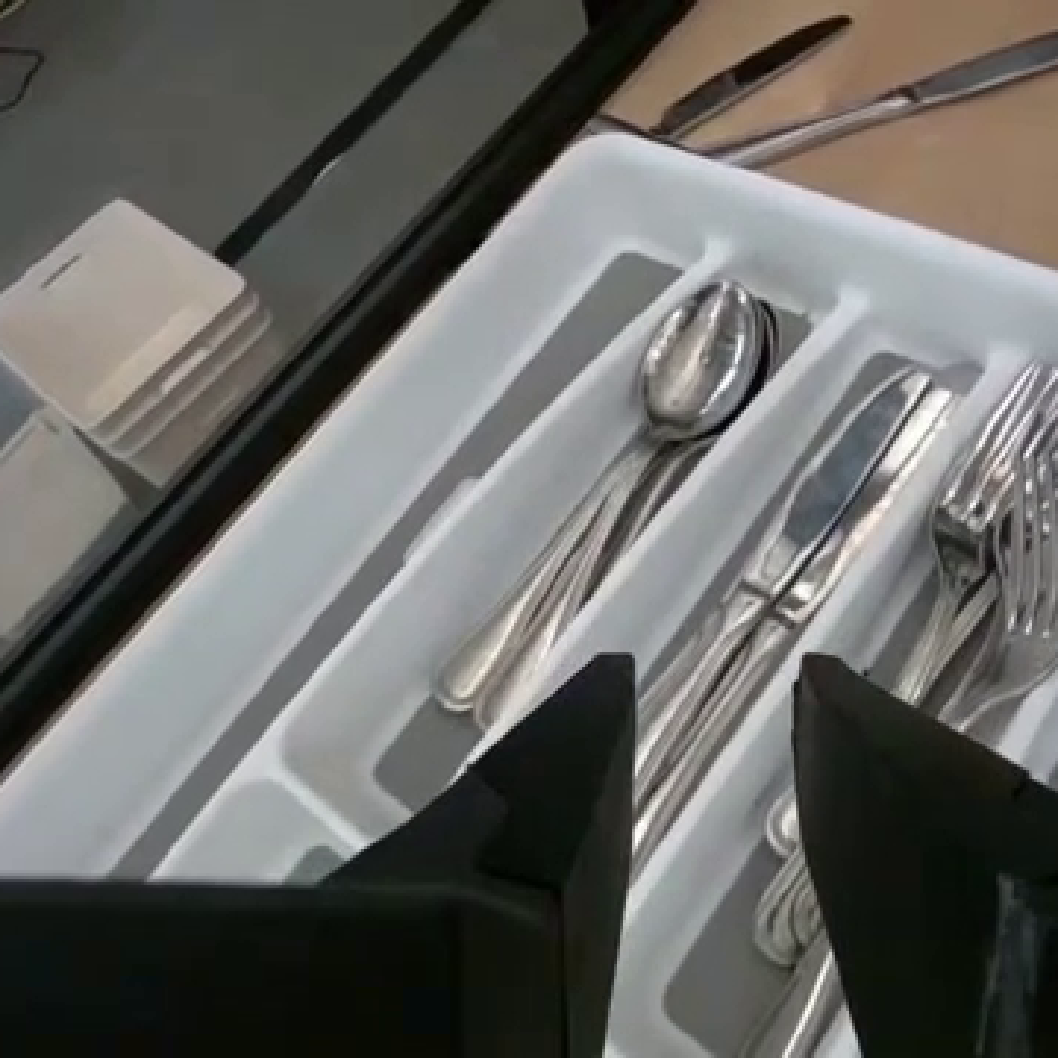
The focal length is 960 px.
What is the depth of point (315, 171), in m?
1.890
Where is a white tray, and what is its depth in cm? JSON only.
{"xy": [900, 292], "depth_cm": 33.9}
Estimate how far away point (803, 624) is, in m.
0.304
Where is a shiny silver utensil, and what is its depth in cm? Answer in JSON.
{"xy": [1056, 48], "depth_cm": 42.0}
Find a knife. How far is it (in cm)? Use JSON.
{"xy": [756, 72], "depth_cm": 45.3}
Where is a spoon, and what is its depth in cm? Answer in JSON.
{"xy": [703, 354], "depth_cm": 33.7}
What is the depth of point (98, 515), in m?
1.420
